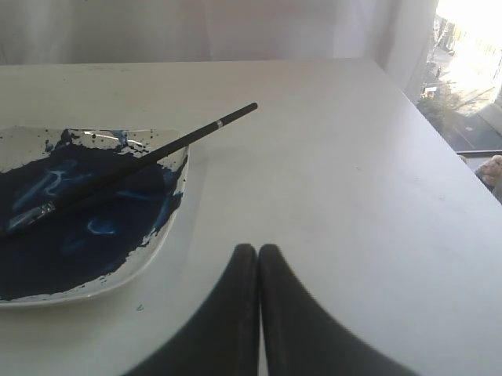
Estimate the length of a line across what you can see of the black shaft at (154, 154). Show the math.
True span ≈ 25.0 cm
Edge pixels: (54, 205), (257, 104)
Apparent span = sqrt((257 - 54)^2 + (205 - 104)^2) = 227 px
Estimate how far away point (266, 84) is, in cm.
62.1
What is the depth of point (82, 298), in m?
0.271
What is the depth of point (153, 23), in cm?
74.0
